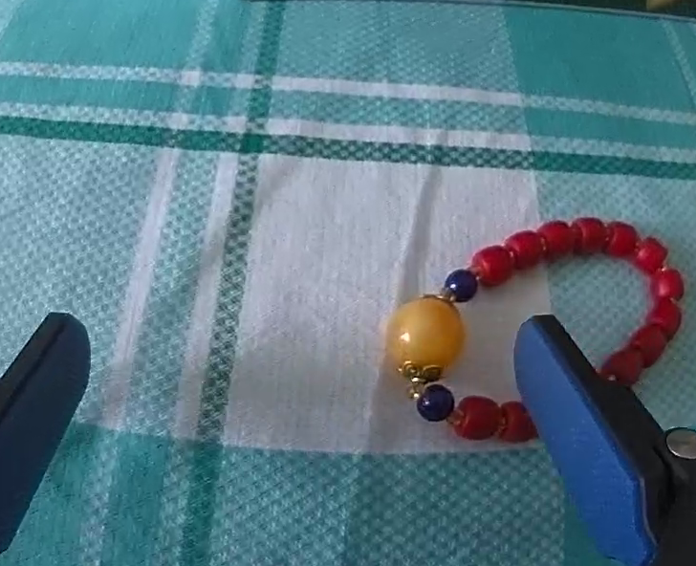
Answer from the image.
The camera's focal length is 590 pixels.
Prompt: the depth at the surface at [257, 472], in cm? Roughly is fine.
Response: It's about 12 cm away.

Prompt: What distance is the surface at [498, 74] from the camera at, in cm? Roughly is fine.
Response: Depth: 17 cm.

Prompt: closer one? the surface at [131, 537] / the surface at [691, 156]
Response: It's the surface at [131, 537].

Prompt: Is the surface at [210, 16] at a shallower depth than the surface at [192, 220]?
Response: no

